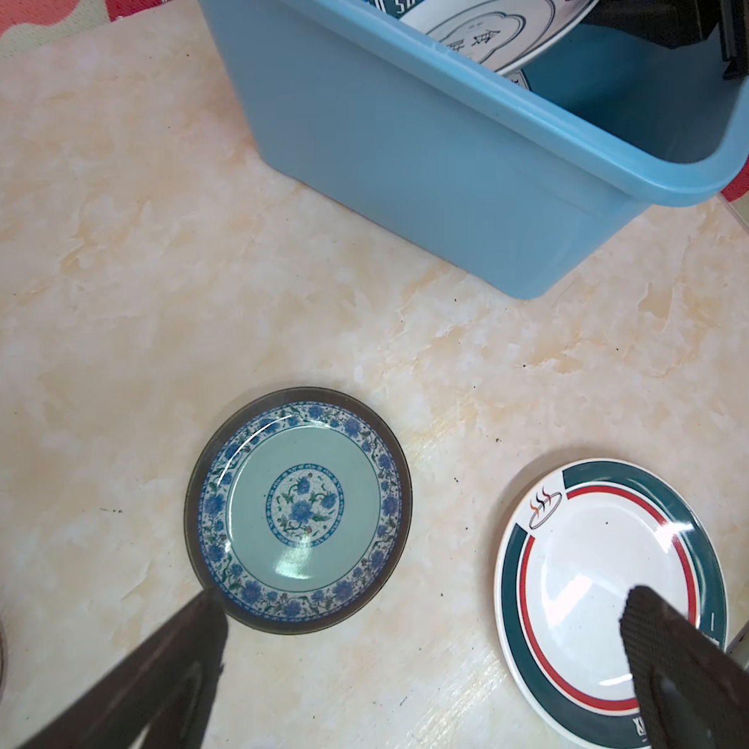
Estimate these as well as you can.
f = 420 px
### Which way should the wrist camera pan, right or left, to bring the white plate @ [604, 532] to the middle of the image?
right

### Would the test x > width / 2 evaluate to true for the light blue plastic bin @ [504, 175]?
yes

